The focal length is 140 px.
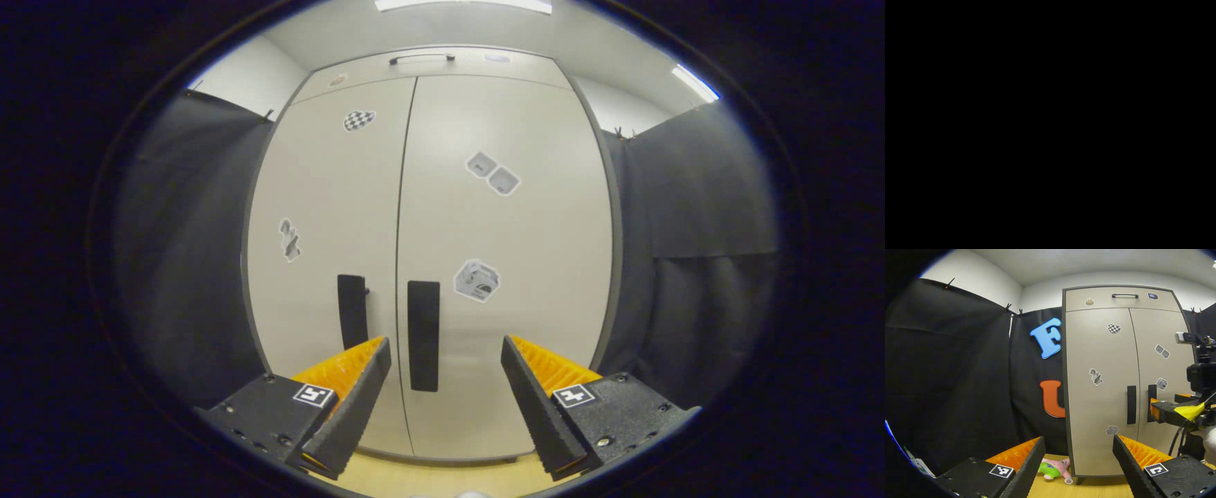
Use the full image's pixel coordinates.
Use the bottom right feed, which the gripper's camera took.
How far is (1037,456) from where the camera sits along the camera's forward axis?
11.1cm

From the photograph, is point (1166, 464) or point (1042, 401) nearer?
point (1166, 464)

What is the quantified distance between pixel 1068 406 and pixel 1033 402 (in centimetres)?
57.2

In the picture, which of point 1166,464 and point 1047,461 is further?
point 1047,461

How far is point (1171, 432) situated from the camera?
1.011 feet

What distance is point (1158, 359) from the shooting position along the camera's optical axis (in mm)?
345

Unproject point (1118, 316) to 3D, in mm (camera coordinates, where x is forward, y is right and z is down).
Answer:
(400, 230, -235)

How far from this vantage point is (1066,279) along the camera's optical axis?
1369 millimetres

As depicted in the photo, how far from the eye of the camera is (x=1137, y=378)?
36.8cm

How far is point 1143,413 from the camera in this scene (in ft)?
1.161

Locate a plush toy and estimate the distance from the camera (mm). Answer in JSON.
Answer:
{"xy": [1056, 469], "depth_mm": 565}

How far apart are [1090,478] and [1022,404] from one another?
2.398ft

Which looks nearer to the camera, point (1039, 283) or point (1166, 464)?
point (1166, 464)

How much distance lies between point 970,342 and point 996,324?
282 mm

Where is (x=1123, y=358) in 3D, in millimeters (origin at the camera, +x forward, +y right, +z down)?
(386, 231, -58)

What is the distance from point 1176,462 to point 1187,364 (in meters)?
0.491

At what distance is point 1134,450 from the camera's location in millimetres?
87

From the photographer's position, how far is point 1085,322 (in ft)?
1.437
